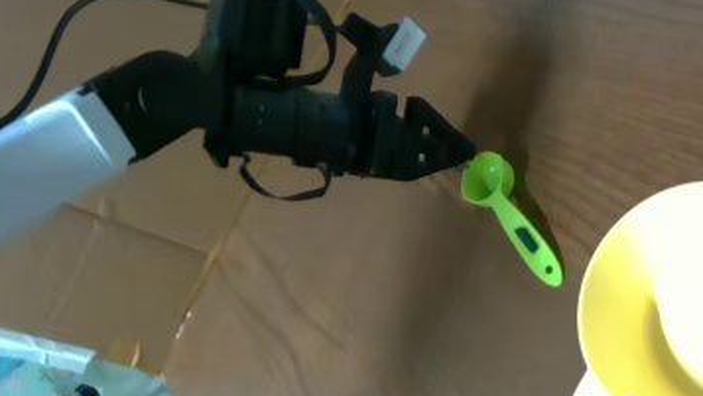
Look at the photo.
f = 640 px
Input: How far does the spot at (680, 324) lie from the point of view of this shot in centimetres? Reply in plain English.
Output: The spot at (680, 324) appears at a camera distance of 32.2 centimetres.
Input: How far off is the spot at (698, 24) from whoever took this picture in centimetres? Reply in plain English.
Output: The camera is separated from the spot at (698, 24) by 43.6 centimetres.
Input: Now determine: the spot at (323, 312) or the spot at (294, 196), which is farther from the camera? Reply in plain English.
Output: Looking at the spot at (323, 312) and the spot at (294, 196), the one further back is the spot at (294, 196).
